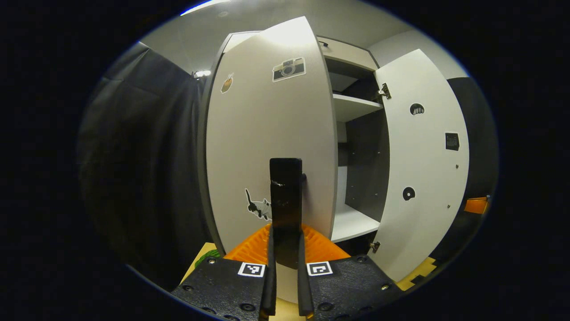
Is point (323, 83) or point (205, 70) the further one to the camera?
point (205, 70)

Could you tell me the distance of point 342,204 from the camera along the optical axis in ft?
2.116

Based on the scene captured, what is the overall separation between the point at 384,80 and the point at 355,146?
0.344 meters

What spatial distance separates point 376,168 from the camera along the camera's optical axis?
0.427 metres

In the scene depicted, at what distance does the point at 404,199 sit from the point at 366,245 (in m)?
0.287

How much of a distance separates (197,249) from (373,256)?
107.3cm

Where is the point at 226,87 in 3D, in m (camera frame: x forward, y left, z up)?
(0.219, 0.110, 0.161)

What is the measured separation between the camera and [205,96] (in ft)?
0.810

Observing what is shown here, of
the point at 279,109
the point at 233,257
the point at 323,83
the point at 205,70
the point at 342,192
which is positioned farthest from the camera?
the point at 205,70

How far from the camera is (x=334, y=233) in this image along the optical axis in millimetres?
380

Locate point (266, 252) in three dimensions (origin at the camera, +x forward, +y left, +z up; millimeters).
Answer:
(85, 14, -75)

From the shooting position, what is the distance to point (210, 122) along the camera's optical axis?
249 millimetres

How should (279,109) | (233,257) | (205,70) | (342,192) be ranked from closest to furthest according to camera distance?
(233,257) < (279,109) < (342,192) < (205,70)

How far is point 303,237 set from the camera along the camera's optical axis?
0.107m

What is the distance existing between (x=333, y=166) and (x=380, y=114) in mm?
414

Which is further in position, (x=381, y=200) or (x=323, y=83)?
(x=381, y=200)

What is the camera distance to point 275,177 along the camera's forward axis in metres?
0.116

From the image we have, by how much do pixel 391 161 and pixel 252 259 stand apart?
44.5cm

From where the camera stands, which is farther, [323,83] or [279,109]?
[279,109]

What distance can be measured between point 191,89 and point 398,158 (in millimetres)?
1323

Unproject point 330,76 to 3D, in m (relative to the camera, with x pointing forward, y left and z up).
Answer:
(0.433, -0.176, 0.377)

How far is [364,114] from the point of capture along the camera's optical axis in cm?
45.8

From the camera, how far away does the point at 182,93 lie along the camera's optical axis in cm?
69.4
